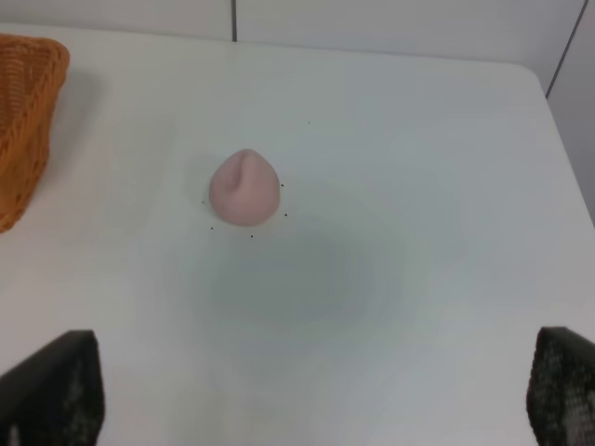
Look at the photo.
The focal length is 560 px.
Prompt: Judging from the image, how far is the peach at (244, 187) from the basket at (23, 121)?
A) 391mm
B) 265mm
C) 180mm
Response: C

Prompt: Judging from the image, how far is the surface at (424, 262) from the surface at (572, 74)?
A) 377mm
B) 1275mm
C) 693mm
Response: A

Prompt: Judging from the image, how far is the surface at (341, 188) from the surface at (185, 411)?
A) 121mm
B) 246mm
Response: B

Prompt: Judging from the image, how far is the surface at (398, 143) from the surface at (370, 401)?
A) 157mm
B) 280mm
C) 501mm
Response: B

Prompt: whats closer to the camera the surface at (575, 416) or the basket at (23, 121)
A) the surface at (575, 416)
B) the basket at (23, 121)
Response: A

